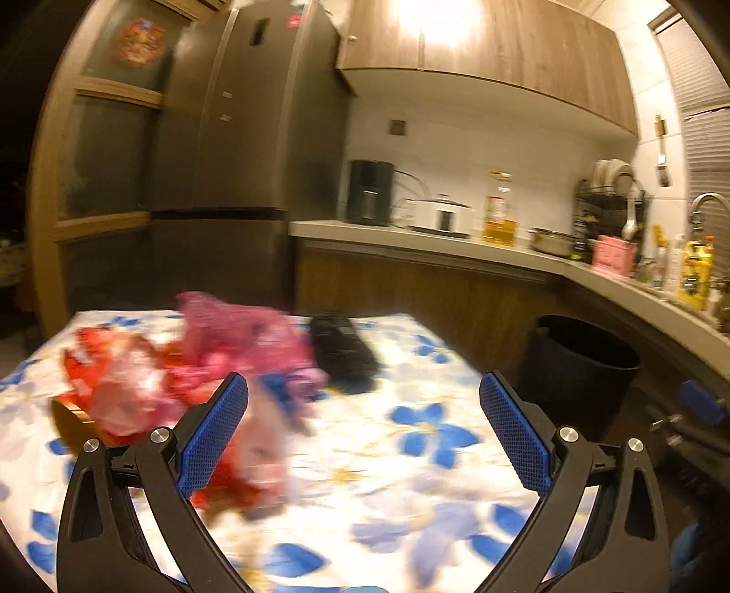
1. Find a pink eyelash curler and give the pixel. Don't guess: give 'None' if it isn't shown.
None
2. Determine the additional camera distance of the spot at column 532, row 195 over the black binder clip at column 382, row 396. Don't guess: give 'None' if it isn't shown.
None
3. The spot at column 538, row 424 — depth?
roughly 71 millimeters
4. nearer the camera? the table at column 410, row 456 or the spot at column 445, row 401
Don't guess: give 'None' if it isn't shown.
the table at column 410, row 456
